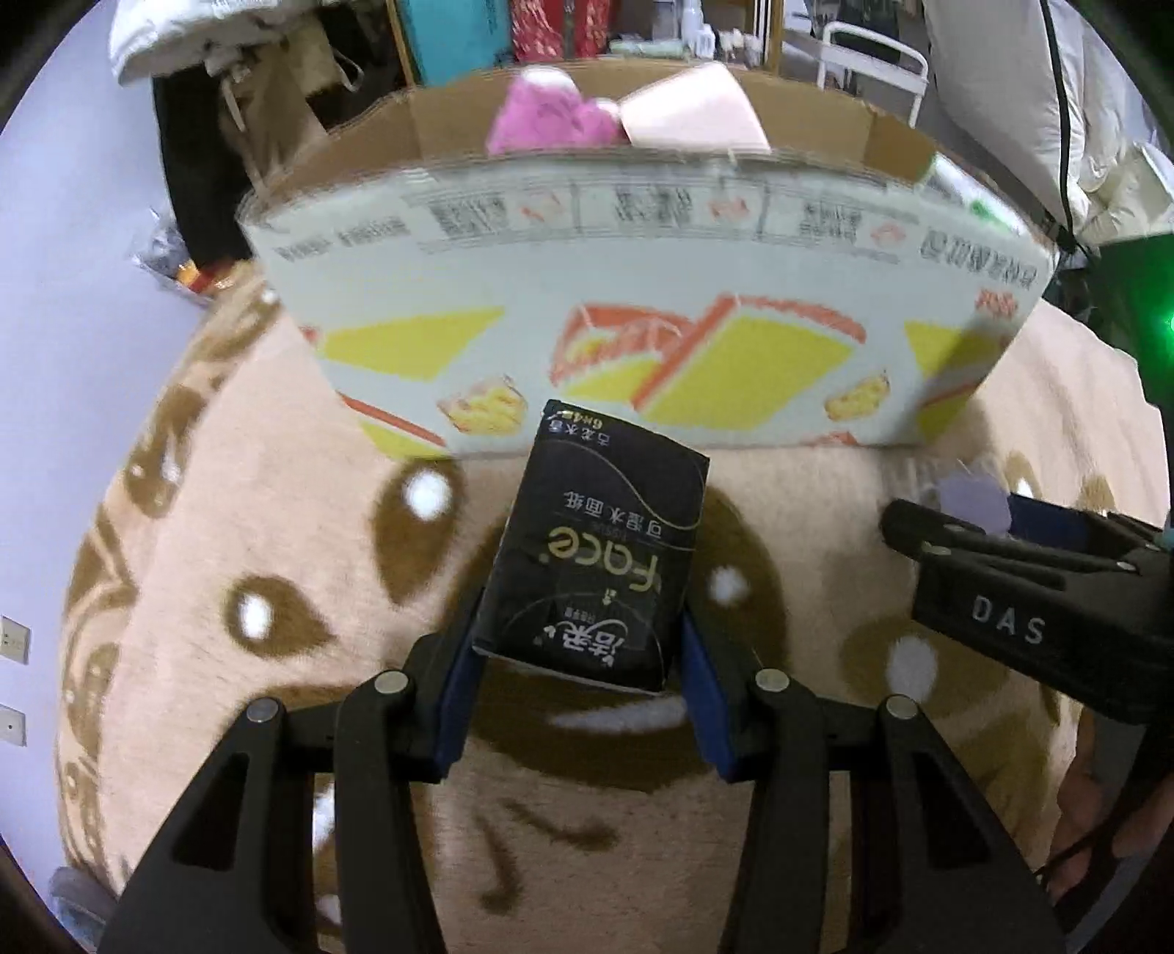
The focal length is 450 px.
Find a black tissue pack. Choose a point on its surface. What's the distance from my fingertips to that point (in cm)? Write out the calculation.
Where the fingertips would meet: pixel (579, 596), depth ≈ 13.1 cm
Black tissue pack: pixel (585, 591), depth ≈ 9.5 cm
Ahead = object depth - fingertip depth = 9.5 - 13.1 = -3.6 cm
Right of the fingertips ≈ 0.1 cm
Down from the fingertips ≈ -1.1 cm
Straight-line distance = √(ahead² + right² + down²) = √((-3.6)² + 0.1² + (-1.1)²) = 3.8 cm
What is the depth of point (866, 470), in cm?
16.6
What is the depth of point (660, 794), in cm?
12.0
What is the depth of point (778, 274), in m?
0.116
